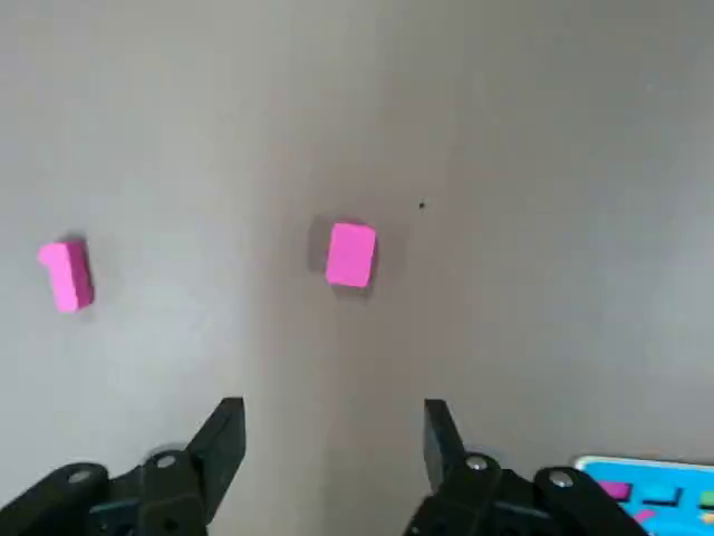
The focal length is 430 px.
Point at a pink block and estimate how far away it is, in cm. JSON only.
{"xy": [353, 242], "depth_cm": 23.3}
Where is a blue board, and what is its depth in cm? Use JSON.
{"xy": [667, 496], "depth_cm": 27.4}
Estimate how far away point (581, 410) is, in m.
0.266
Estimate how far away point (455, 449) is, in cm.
11.0
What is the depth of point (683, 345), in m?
0.260
